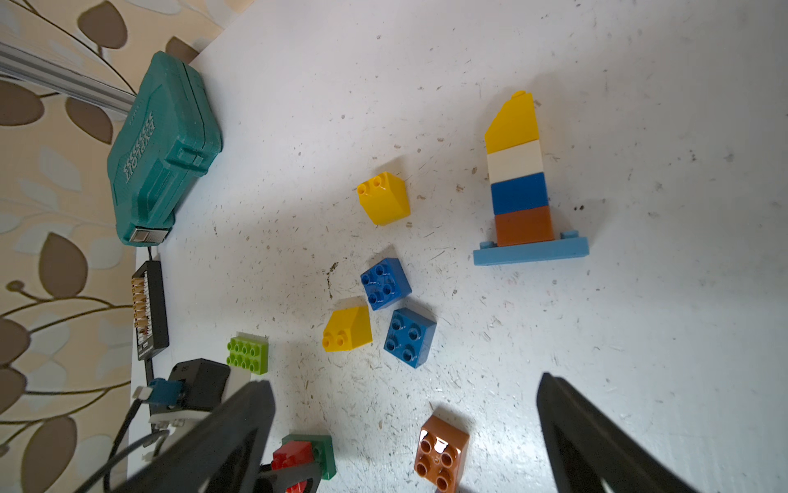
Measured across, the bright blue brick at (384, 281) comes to 3.6 centimeters.
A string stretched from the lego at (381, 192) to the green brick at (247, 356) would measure 25.4 centimeters.
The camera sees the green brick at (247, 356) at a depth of 32.7 centimeters.
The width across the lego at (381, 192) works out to 4.0 centimeters.
